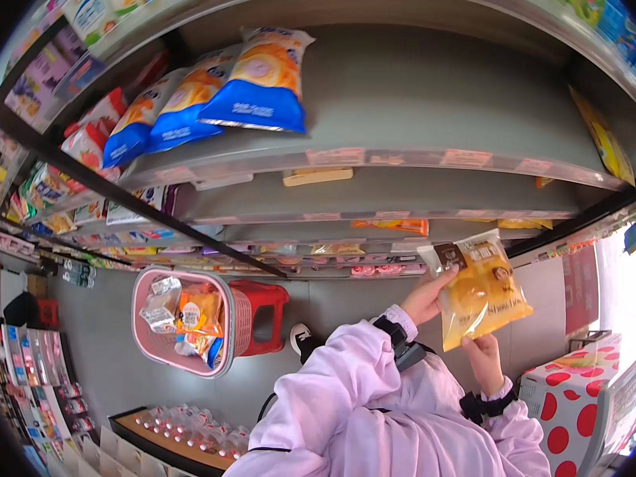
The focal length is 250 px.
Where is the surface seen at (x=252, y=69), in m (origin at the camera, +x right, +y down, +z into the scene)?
(-0.067, -0.167, 0.195)

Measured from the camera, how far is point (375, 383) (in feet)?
0.89

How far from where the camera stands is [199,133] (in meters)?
0.22

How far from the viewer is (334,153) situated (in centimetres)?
22.6

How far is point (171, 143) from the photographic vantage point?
0.23 meters

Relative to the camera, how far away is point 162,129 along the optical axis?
218 mm

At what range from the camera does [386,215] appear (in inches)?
15.33

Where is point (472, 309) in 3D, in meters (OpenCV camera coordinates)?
(0.246, 0.115, 0.324)

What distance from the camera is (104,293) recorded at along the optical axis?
5.408ft

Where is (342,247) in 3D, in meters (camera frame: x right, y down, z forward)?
(0.071, 0.026, 0.710)

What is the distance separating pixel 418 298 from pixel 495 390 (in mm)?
222

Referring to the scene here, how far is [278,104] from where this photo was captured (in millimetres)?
213

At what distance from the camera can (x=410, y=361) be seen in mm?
334
